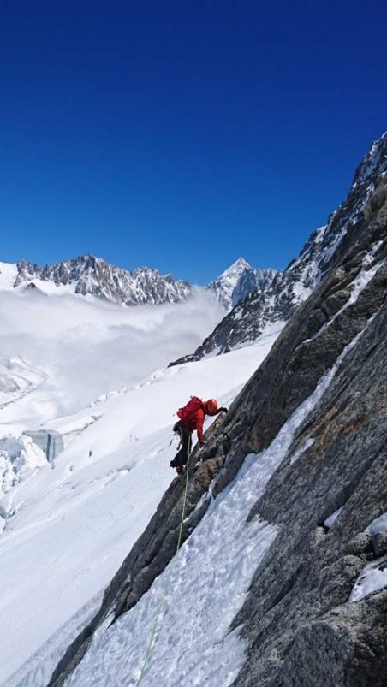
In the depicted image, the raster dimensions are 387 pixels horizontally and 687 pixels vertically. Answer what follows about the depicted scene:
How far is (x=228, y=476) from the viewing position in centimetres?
1187

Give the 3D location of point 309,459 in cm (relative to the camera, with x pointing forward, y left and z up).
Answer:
(848, -183, -185)

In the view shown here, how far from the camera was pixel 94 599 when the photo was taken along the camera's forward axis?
1665cm

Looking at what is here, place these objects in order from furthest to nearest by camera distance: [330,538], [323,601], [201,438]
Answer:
[201,438], [330,538], [323,601]

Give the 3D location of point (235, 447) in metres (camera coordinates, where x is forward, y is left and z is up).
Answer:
(12.62, -0.98, -2.46)

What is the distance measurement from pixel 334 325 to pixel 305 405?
1962 mm

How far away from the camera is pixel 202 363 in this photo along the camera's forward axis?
68.9 meters

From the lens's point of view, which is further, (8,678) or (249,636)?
(8,678)

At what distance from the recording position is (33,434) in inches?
2841

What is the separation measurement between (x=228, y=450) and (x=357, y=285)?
498 cm

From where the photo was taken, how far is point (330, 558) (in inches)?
212

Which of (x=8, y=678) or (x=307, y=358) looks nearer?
(x=307, y=358)

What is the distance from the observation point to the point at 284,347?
1337 cm

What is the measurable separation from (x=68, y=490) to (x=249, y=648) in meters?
34.4

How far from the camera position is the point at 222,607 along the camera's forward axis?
304 inches

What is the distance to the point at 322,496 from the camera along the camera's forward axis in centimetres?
708

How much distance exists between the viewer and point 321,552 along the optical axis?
5.75 m

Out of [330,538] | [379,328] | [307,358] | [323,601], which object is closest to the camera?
[323,601]

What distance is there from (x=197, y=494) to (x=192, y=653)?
5442 millimetres

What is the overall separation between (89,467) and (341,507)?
120 ft

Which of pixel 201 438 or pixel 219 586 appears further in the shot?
pixel 201 438

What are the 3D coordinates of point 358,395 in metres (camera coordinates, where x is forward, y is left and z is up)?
(8.34, -2.55, -0.82)

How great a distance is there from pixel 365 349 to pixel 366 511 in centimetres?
484
